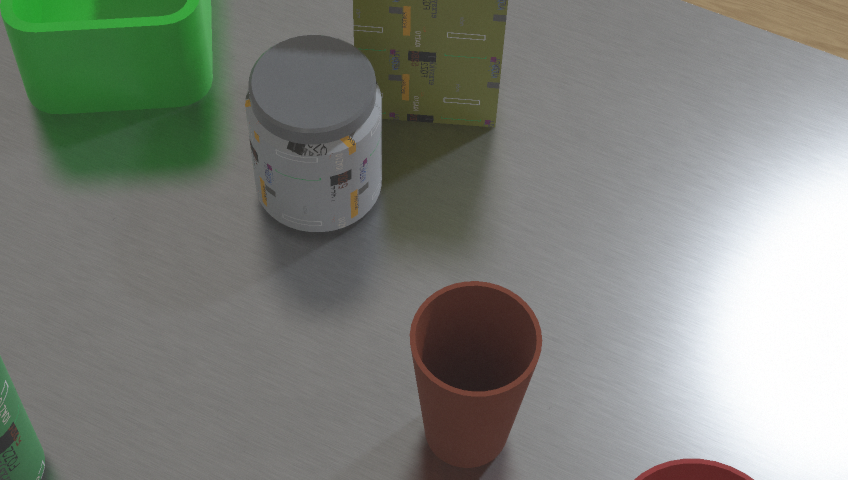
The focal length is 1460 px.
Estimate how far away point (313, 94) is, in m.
0.880
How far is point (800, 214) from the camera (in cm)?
97.2
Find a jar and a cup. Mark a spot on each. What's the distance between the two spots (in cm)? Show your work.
Jar: at (315, 132), depth ≈ 86.6 cm
Cup: at (472, 357), depth ≈ 85.7 cm
Gap across the image ≈ 16.3 cm
Depth gap = 86.6 - 85.7 = 0.9 cm
Total distance = √(gap across the image² + depth gap²) = √(16.3² + 0.9²) = 16.3 cm
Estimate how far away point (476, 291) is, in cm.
80.8
